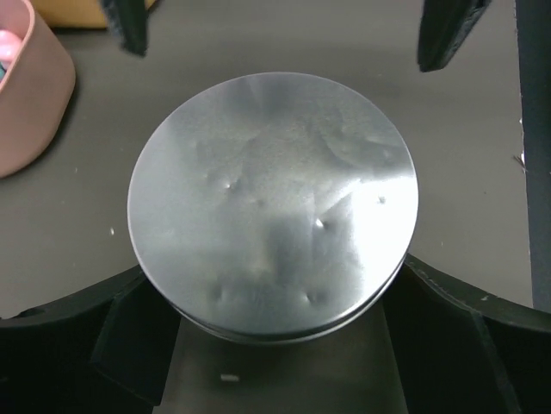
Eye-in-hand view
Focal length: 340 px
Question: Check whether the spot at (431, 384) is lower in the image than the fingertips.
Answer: Yes.

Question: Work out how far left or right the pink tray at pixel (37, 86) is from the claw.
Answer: 0.12 m to the left, approximately.

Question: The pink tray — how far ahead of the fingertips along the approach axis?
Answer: Still 0.07 m.

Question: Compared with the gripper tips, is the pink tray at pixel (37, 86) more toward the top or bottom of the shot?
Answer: The pink tray at pixel (37, 86) is closer to the top edge than the gripper tips.

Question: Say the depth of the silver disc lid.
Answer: Around 0.09 m.

